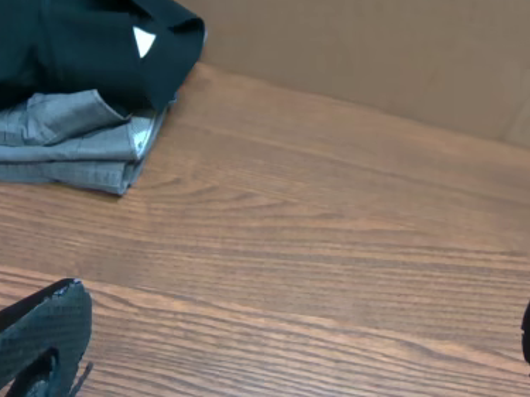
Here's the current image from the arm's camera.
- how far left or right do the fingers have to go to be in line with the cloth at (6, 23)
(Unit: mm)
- 223 mm to the left
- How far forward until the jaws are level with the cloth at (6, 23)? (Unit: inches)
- 10.4 in
